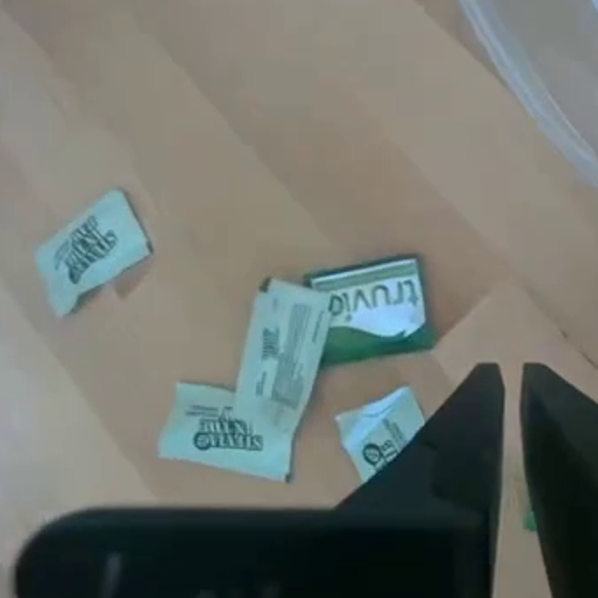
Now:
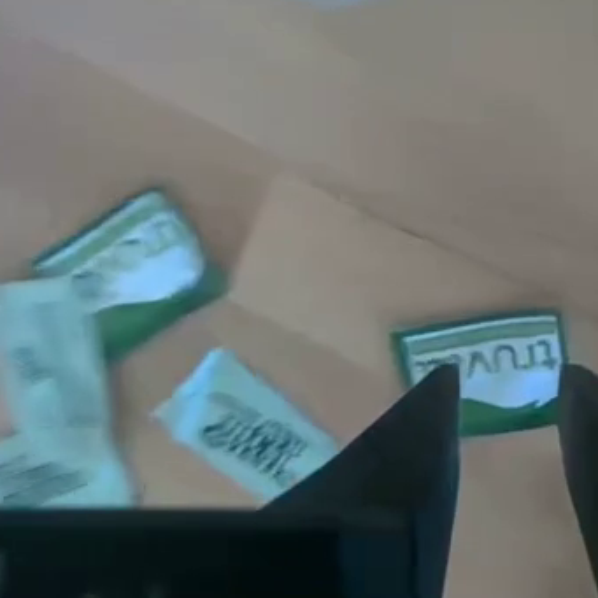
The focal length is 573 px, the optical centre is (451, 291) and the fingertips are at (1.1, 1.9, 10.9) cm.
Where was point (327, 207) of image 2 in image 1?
[532, 316]
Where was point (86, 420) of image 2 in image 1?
[288, 400]
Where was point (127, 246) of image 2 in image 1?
[377, 289]
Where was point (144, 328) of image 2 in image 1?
[358, 352]
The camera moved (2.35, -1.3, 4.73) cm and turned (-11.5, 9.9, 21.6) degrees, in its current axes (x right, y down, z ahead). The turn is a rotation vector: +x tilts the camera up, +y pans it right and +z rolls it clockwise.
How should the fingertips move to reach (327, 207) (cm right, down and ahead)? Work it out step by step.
Same point in image 1: (532, 316)
Lens distortion: small
With the camera's turn undone = (532, 316) rotated by (11.5, -9.9, -21.6) degrees = (417, 190)
Parallax in x = 417 - 327 = 90 px
Pixels from centre = 417 - 451 = -34 px
Depth = (focal length · move right - pixels from centre · move ahead) / parallax = (573 · 2.35 - (-34) · 4.73) / 90 = (1346.55 - (-160.82)) / 90 = 1507.37 / 90 = 16.7 cm
Right of the camera = (x - centre x) · depth / focal length = (327 - 451) · 16.7 / 573 = -3.6 cm
Down from the camera = (y - centre y) · depth / focal length = (207 - 291) · 16.7 / 573 = -2.4 cm
From the fingertips = (right, down, depth) - fingertips = (-3.6, -2.4, 16.7) - (1.1, 1.9, 10.9) = (-4.7, -4.3, 5.8) cm
Between the fingers? no
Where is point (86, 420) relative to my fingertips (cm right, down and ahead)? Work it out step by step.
Same point in image 1: (288, 400)
Lens distortion: small
With the camera's turn undone = (288, 400) rotated by (11.5, -9.9, -21.6) degrees = (216, 362)
Parallax in x = 216 - 86 = 130 px
Pixels from centre = 216 - 451 = -235 px
Depth = (focal length · move right - pixels from centre · move ahead) / parallax = (573 · 2.35 - (-235) · 4.73) / 130 = (1346.55 - (-1111.55)) / 130 = 2458.1 / 130 = 18.9 cm
Right of the camera ≈ -12.2 cm
Down from the camera ≈ 4.3 cm
From the fingertips = (right, down, depth) - fingertips = (-12.2, 4.3, 18.9) - (1.1, 1.9, 10.9) = (-13.3, 2.4, 8.0) cm
Between the fingers? no
